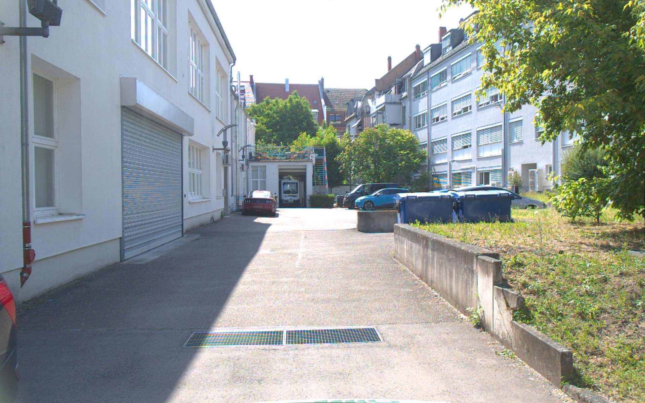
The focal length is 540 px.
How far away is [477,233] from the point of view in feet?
27.9

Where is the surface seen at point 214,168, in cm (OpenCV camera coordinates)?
(-519, -129, 2492)

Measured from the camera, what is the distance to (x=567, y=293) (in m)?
5.35

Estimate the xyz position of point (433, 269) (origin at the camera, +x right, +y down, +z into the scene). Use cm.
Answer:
(164, 105, 837)

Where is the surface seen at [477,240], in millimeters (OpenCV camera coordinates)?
(2143, 573, 7780)

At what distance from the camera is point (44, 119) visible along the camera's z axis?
9.34 m

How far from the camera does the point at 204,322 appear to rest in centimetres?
650

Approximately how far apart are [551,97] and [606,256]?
388 centimetres

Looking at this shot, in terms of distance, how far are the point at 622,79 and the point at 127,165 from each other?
9.61 meters

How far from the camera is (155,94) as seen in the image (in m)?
14.4

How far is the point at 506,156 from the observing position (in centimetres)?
3881

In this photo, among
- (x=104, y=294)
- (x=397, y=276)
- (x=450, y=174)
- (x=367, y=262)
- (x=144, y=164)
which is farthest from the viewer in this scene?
(x=450, y=174)

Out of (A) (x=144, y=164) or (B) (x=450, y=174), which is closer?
(A) (x=144, y=164)

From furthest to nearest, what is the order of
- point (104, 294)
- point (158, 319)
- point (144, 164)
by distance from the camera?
point (144, 164)
point (104, 294)
point (158, 319)

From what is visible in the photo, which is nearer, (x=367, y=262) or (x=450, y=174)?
(x=367, y=262)

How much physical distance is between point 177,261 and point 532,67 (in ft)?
27.0

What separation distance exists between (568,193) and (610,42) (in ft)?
8.93

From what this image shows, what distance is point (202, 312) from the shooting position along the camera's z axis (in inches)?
278

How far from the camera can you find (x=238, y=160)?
41.1 metres

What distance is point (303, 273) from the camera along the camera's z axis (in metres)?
10.1

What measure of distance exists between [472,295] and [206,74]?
1942 centimetres

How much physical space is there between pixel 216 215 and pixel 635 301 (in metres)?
22.1

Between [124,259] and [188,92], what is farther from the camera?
[188,92]
